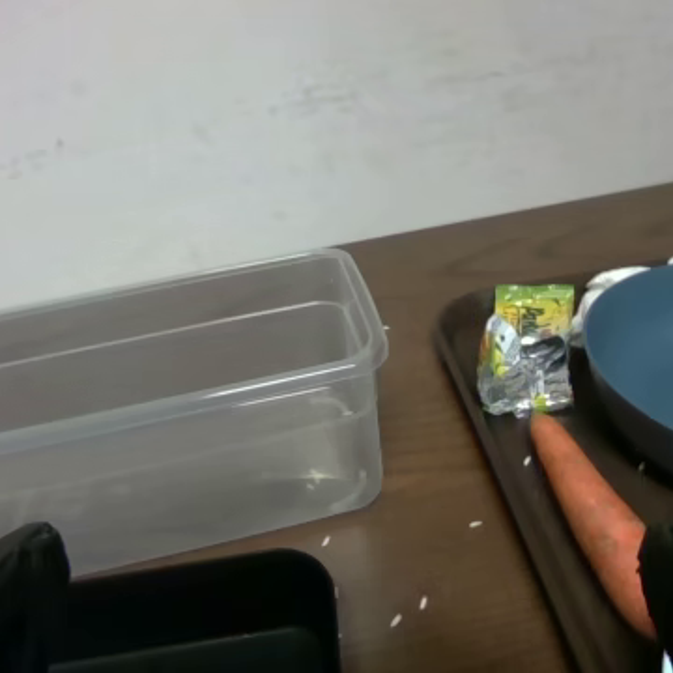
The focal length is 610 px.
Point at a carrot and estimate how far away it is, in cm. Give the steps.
Pixel: (606, 526)
Edge pixels: (577, 536), (627, 508)
Size in pixels = sqrt((627 - 577)^2 + (536 - 508)^2) = 57 px
Actual size: about 2.5 cm
Depth = focal length * actual size / size in pixels = 610 * 2.5 / 57 = 26.8 cm
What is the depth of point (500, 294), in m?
0.46
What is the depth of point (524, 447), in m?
0.34
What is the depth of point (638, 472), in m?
0.31
